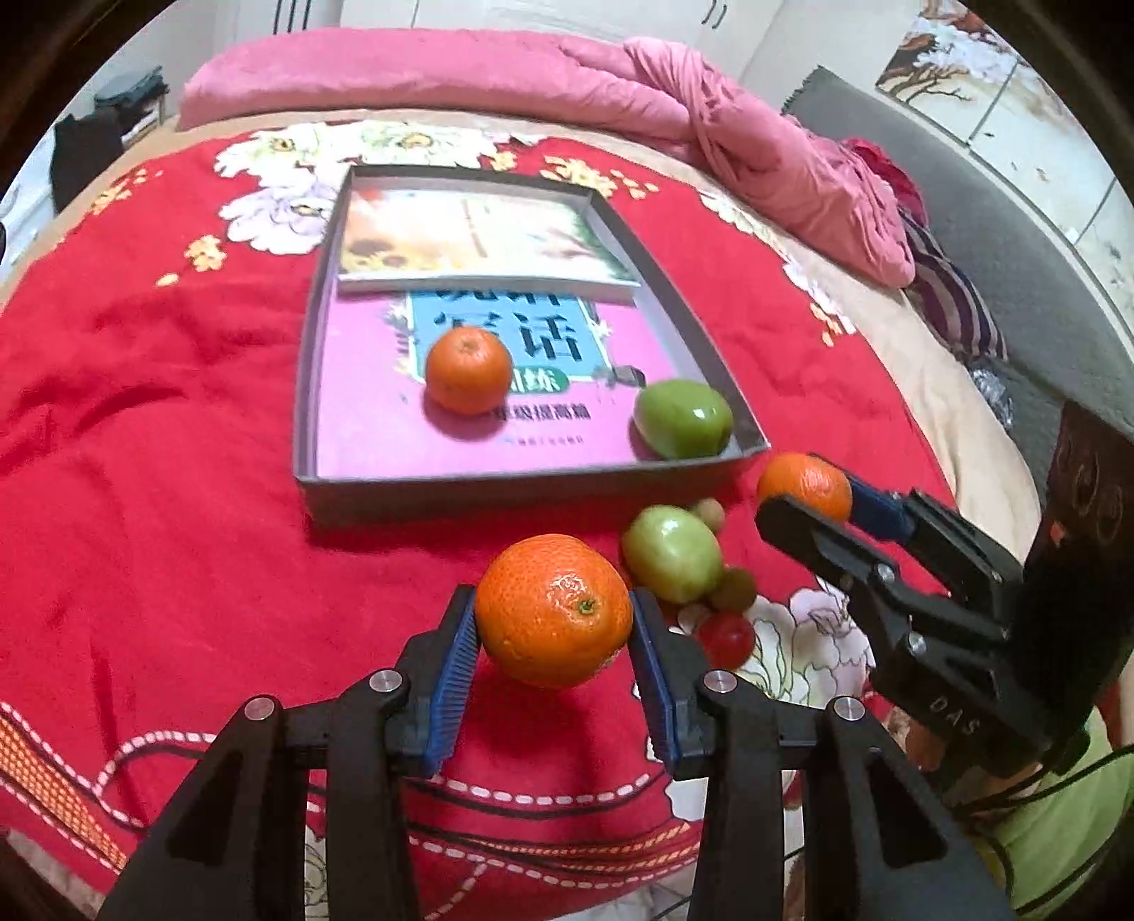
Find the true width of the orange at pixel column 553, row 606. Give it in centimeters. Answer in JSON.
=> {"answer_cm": 3.7}
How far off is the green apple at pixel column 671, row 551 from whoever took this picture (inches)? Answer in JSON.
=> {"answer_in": 7.1}
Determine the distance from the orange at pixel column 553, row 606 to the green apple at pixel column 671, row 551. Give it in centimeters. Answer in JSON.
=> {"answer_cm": 10.0}
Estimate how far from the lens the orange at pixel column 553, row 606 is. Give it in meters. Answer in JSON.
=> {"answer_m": 0.095}
